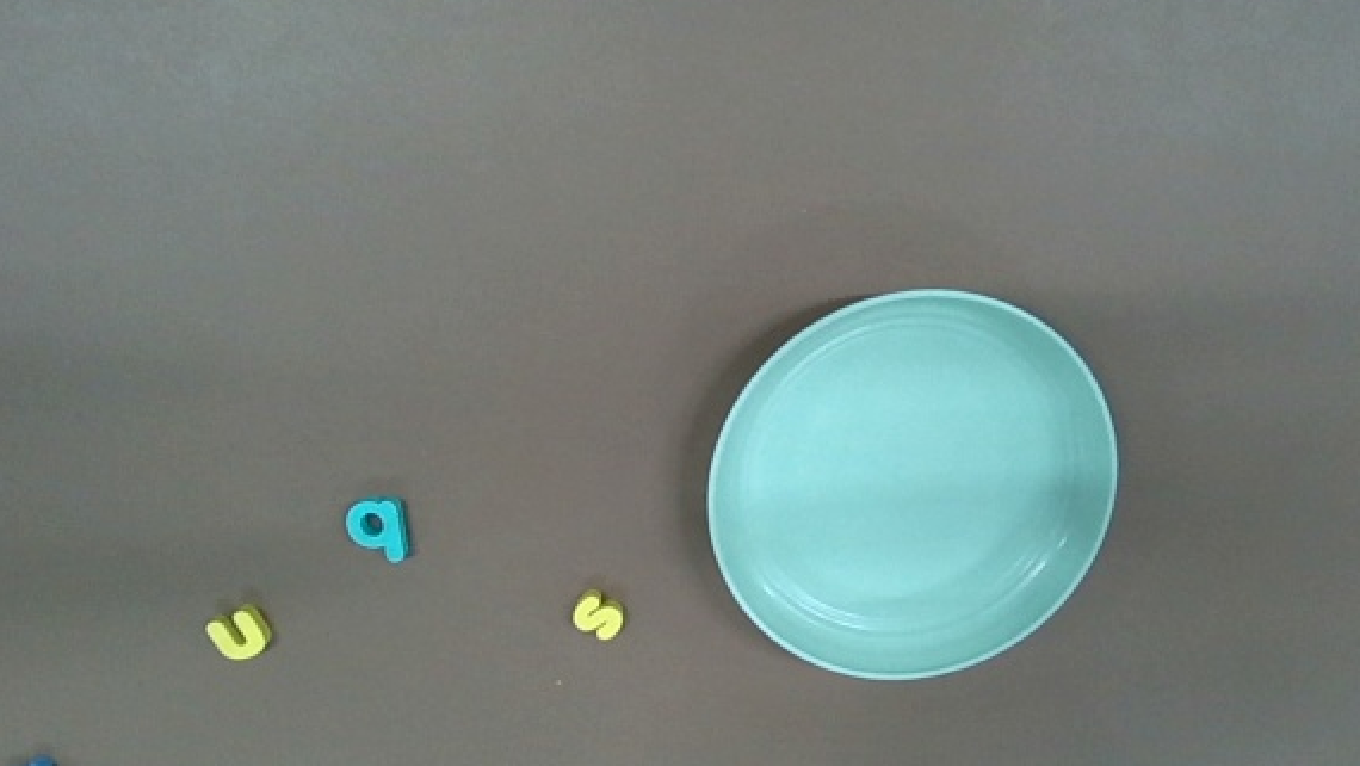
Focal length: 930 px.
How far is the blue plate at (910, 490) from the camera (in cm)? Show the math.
Real size ≈ 19.7 cm
Edge pixels: (709, 485), (1115, 485)
Size in the image = 1115 − 709 = 406 px
Depth = focal length × real size ÷ size in the image = 930 × 19.7 ÷ 406 = 45.1 cm
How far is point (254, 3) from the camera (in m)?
0.370
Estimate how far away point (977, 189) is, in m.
0.420
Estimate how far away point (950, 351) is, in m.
0.439
